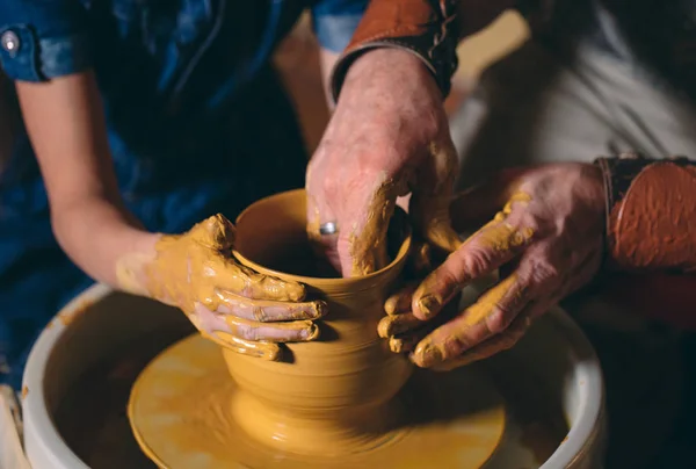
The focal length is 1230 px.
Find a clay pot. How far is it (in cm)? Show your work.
Location: (331, 365)
Edges: (298, 190), (333, 455)
Size in pixels = sqrt((333 - 298)^2 + (455 - 190)^2) = 267 px
Actual size ≈ 21.5 cm
Distance = focal length * actual size / size in pixels = 1230 * 21.5 / 267 = 99.0 cm
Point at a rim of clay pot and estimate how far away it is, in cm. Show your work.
Location: (332, 280)
Edges: (232, 250), (406, 254)
Size in pixels = sqrt((406 - 232)^2 + (254 - 250)^2) = 174 px
Actual size ≈ 13.7 cm
Distance = focal length * actual size / size in pixels = 1230 * 13.7 / 174 = 96.8 cm
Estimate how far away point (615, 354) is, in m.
1.32
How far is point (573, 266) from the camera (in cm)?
106.8
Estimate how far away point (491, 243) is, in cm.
99.7
